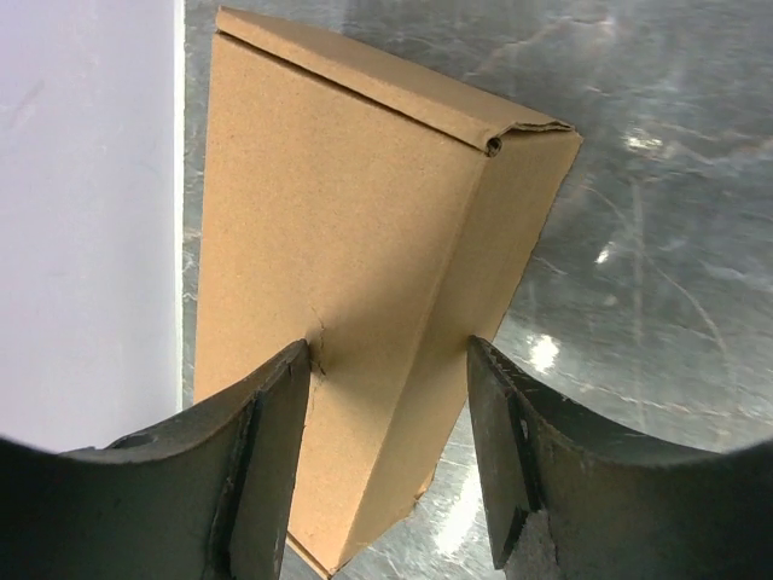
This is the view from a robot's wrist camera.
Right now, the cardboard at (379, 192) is fifty-eight millimetres from the gripper tips.
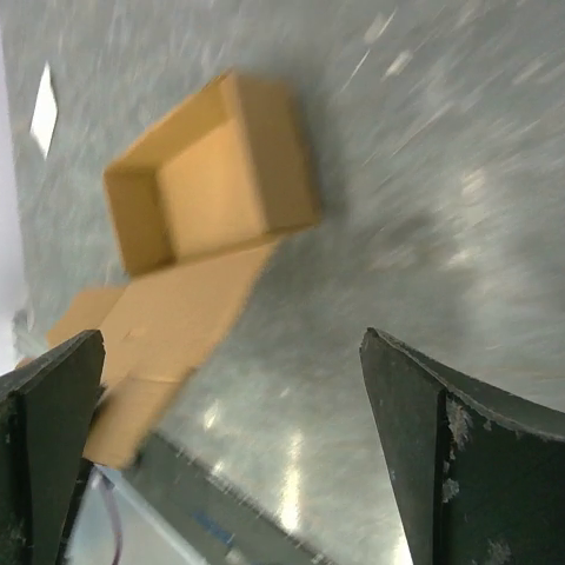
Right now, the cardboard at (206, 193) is two hundred forty-five millimetres from the gripper tips.
